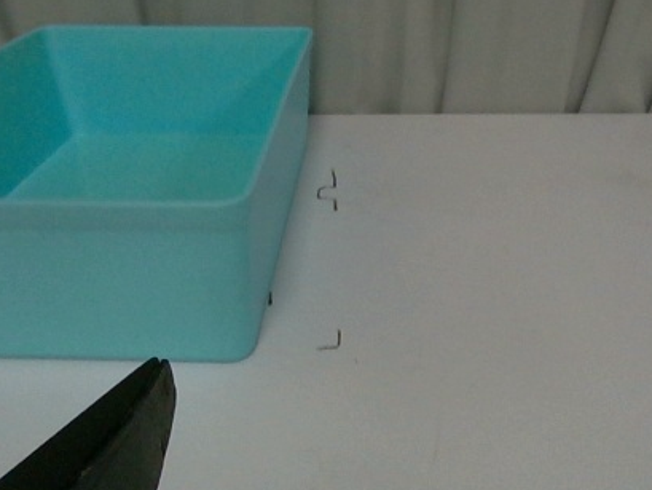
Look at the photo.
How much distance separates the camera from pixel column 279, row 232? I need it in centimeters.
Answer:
42.7 cm.
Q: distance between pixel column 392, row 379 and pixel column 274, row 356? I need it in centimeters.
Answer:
6.8 cm.
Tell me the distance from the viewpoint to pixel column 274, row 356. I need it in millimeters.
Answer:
364 mm.
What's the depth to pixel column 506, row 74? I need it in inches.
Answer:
23.0 in.
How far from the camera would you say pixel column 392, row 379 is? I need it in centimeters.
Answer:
34.8 cm.
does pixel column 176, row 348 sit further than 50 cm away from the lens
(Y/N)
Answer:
N.
